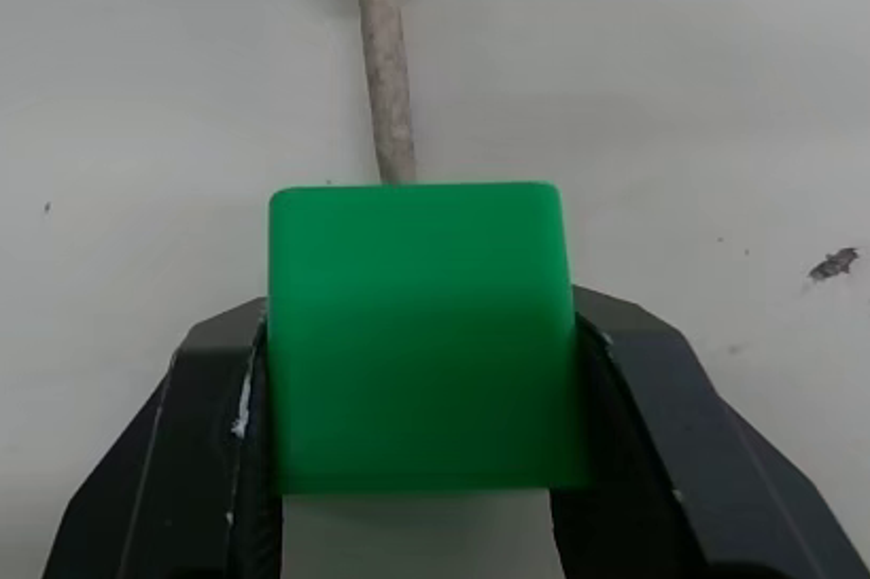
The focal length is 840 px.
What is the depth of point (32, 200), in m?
0.100
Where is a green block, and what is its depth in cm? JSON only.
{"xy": [421, 338], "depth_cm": 7.5}
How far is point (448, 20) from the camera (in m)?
0.106
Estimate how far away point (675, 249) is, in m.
0.099
